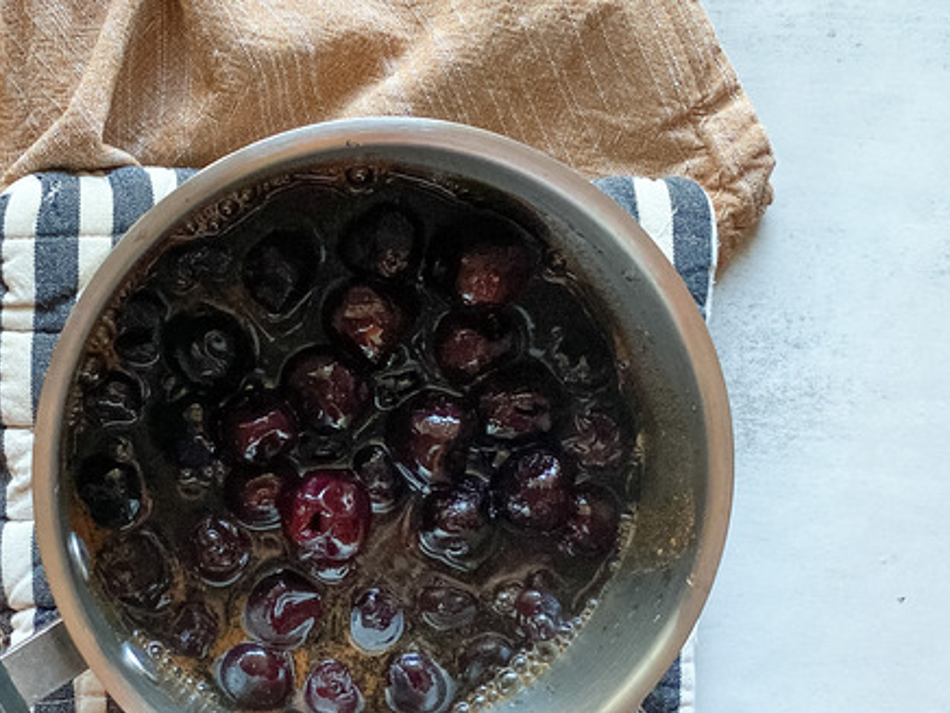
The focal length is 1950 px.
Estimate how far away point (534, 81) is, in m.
0.534
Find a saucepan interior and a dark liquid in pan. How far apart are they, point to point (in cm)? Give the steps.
Saucepan interior: pixel (624, 602), depth ~ 47.4 cm
Dark liquid in pan: pixel (351, 452), depth ~ 47.8 cm
Difference across the image ~ 7.5 cm
Depth difference = 47.8 - 47.4 = 0.4 cm
Straight-line distance = sqrt(difference across the image**2 + depth difference**2) = sqrt(7.5**2 + 0.4**2) = 7.5 cm
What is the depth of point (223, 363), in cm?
46.7
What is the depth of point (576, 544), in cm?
47.5
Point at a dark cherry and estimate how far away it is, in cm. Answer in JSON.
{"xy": [325, 520], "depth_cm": 46.8}
